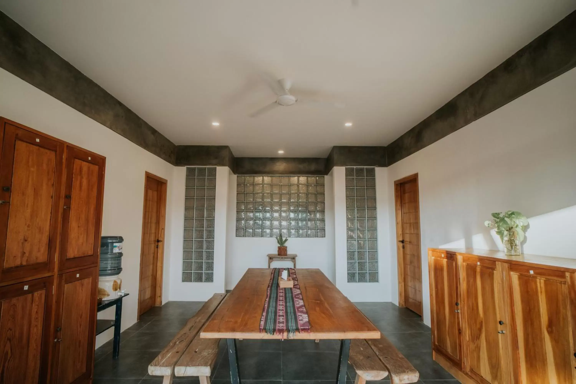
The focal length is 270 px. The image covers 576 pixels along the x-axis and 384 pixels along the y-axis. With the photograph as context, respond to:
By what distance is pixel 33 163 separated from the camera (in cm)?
173

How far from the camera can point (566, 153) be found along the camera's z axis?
6.18ft

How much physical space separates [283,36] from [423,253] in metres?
3.32

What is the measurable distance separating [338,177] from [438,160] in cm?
184

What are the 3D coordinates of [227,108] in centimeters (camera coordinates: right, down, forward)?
(-76, -105, 340)

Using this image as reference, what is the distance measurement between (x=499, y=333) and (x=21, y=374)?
315 cm

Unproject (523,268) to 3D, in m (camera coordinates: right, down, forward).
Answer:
(1.55, 0.51, 1.78)

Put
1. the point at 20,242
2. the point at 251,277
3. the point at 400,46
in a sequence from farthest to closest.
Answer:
1. the point at 251,277
2. the point at 400,46
3. the point at 20,242

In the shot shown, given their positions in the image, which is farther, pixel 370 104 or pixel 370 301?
pixel 370 301

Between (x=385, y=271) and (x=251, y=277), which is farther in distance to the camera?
(x=385, y=271)

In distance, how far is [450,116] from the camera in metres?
3.17

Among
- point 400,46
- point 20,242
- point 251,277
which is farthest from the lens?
point 251,277

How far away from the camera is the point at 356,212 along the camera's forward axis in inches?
196

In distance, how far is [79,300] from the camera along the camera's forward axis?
2094mm

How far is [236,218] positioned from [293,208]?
1244 millimetres

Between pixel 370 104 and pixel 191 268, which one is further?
pixel 191 268

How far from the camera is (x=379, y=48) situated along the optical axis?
2.21 meters

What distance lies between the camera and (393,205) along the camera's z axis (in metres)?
4.80

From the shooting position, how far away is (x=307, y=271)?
11.1 feet

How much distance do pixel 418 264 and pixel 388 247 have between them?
2.80 feet

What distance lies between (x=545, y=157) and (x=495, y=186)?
0.53 metres

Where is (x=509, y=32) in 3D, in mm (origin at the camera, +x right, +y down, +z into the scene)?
(1658, -1192, 2014)

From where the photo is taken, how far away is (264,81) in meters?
2.73
